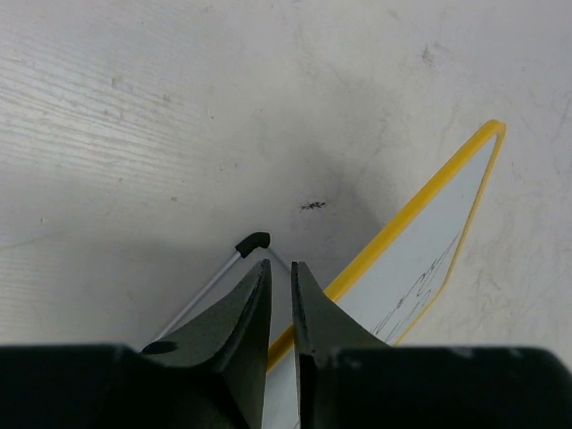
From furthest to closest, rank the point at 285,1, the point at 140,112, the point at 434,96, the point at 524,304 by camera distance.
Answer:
the point at 524,304
the point at 434,96
the point at 285,1
the point at 140,112

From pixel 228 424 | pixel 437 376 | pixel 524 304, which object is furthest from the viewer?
pixel 524 304

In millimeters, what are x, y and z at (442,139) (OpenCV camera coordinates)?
(146, -70, 370)

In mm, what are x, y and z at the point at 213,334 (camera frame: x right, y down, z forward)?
(-15, 24, 81)

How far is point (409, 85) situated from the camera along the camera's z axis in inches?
13.54

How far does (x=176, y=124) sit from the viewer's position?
258 millimetres

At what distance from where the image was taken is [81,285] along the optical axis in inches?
9.53

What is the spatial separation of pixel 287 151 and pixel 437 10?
196 millimetres

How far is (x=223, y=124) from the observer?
27.2 centimetres

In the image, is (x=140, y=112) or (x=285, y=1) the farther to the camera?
(x=285, y=1)

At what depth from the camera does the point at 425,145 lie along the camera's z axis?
36.0 centimetres

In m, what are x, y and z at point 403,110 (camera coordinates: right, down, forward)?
(0.101, -0.090, 0.343)

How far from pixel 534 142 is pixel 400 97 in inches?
8.09

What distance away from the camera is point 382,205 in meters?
0.344

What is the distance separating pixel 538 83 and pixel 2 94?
0.483 metres

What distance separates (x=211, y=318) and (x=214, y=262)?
0.191 meters

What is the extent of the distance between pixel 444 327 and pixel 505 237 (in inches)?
4.88

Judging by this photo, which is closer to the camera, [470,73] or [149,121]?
[149,121]

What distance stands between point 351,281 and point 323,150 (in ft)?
0.585

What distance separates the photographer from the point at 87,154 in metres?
0.237

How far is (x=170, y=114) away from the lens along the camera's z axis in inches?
10.07

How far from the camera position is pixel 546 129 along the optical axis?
0.444 metres

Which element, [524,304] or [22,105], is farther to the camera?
[524,304]
